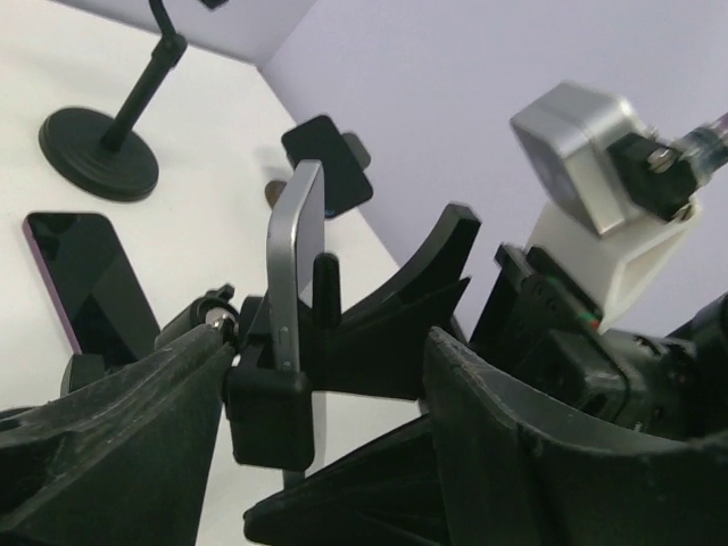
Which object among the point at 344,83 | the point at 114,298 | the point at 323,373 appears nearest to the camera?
the point at 323,373

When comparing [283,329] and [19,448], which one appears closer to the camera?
[19,448]

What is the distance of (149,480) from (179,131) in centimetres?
58.5

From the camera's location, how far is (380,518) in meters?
0.159

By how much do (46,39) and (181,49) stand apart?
0.760 feet

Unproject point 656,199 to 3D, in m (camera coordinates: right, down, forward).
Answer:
(0.084, -0.021, 0.145)

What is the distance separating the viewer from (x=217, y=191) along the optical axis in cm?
58.8

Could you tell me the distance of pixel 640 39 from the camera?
2.209ft

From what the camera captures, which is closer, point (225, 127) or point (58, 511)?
point (58, 511)

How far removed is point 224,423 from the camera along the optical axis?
1.297ft

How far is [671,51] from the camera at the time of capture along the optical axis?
660 millimetres

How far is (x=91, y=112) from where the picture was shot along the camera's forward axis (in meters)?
0.482

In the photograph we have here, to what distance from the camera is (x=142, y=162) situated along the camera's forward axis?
1.628ft

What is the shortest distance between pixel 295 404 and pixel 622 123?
124 millimetres

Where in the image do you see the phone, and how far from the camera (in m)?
(296, 256), 0.137 m

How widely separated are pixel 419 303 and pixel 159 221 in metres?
0.355

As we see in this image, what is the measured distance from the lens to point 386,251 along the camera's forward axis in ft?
2.740

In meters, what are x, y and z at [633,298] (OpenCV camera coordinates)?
(0.087, 0.008, 0.165)
